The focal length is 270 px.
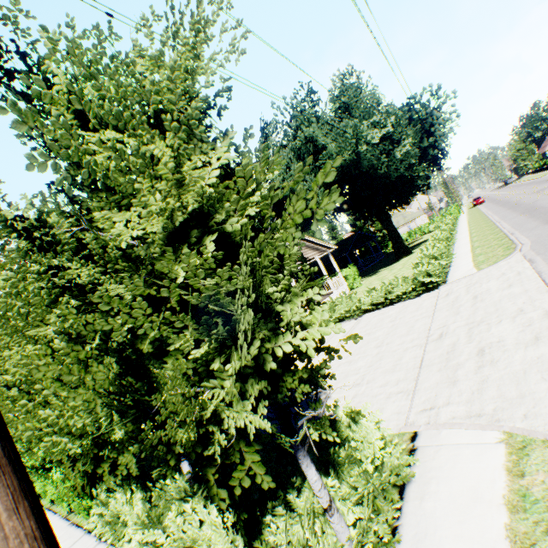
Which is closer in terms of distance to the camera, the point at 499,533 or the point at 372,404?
the point at 499,533

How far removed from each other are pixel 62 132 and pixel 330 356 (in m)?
2.62

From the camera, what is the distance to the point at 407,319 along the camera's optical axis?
11.3 meters

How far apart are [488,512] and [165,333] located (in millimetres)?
4259

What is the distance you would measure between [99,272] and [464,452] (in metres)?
5.41

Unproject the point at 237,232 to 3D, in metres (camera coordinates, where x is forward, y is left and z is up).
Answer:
(2.91, 0.39, 0.44)

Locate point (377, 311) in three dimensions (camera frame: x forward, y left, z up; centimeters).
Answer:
(1494, -562, -203)

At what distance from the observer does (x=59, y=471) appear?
7883 millimetres

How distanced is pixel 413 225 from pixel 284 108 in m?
59.6

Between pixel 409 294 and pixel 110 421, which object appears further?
pixel 409 294

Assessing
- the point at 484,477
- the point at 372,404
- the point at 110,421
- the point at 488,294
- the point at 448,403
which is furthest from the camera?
the point at 488,294

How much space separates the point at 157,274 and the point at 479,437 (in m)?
5.23

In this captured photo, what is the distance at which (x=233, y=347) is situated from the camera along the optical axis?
2367 millimetres

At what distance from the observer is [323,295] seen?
84.0 ft

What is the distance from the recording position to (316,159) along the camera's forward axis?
28672 mm

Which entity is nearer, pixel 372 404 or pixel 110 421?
pixel 110 421

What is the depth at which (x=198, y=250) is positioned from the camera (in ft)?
8.66

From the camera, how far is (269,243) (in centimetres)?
218

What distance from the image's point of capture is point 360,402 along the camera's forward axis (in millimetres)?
7086

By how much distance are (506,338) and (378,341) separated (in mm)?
4466

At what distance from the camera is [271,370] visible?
269 centimetres

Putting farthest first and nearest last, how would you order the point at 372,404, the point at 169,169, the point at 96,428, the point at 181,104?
the point at 372,404
the point at 96,428
the point at 181,104
the point at 169,169

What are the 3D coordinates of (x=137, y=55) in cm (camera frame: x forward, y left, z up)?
(229, 114, 183)
